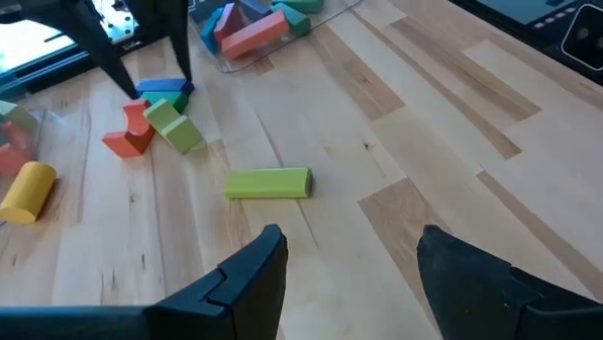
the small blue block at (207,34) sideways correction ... 0.161 m left
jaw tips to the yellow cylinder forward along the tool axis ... 0.190 m
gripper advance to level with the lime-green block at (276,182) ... 0.161 m
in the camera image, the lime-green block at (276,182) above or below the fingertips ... above
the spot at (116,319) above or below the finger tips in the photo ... below
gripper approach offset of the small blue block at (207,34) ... 0.370 m
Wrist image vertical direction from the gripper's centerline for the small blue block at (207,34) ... up
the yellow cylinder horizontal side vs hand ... left
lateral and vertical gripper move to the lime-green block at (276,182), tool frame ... 0.048 m left / 0.036 m down
